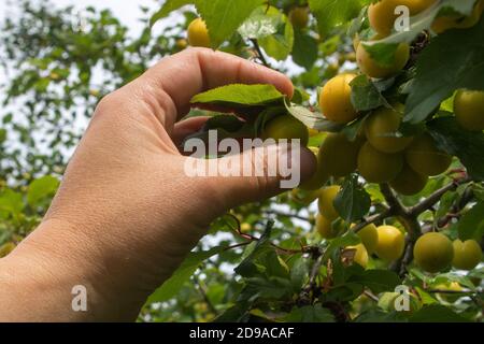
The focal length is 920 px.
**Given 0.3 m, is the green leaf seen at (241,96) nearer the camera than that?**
nope

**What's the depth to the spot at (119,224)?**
0.462 m

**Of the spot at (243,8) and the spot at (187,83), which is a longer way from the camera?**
the spot at (187,83)

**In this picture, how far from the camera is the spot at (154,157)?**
0.474 m

